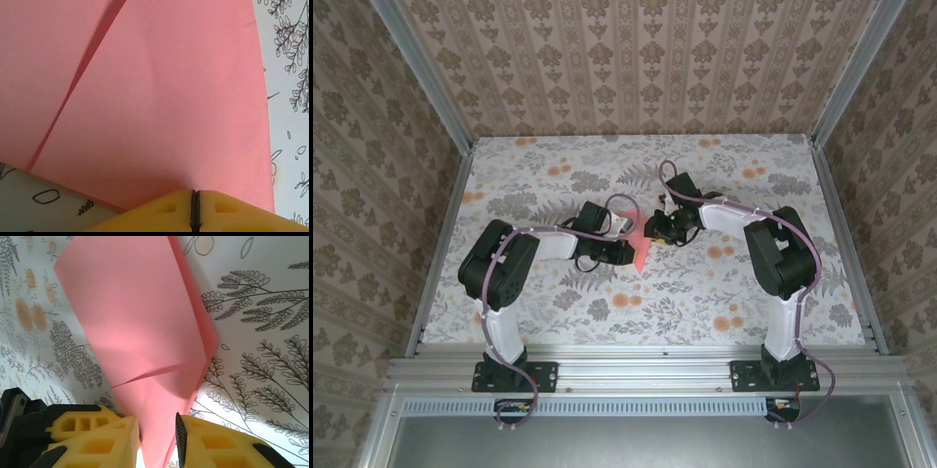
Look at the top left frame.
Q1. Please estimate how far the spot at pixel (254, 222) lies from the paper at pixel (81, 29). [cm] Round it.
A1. Around 6 centimeters.

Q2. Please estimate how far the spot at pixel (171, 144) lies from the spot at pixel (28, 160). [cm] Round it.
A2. Around 4 centimeters.

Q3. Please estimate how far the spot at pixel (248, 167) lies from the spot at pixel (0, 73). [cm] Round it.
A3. Around 8 centimeters.

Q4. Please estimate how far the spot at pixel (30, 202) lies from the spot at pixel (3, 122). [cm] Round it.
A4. Around 2 centimeters.

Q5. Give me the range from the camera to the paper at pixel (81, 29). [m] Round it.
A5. Around 0.08 meters.

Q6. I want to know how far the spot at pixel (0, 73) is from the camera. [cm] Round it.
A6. Around 7 centimeters.

